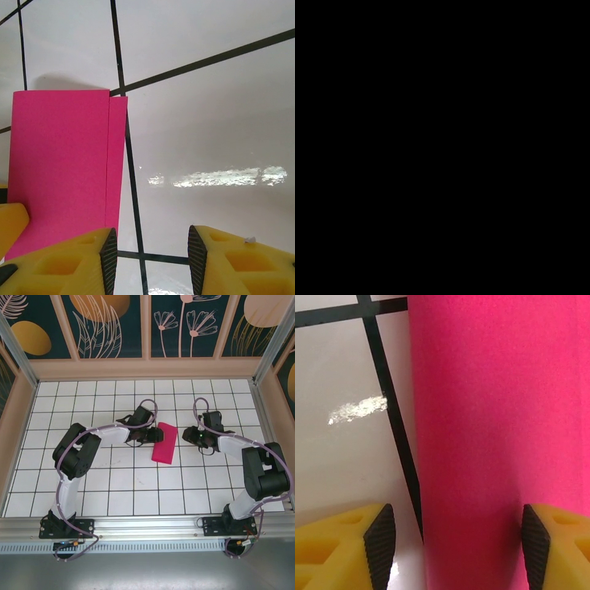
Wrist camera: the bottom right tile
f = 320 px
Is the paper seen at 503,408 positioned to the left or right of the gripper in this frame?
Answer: The paper seen at 503,408? right.
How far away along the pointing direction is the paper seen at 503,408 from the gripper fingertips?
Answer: Around 0.015 meters to go.
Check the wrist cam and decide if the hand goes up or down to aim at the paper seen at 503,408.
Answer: Up.
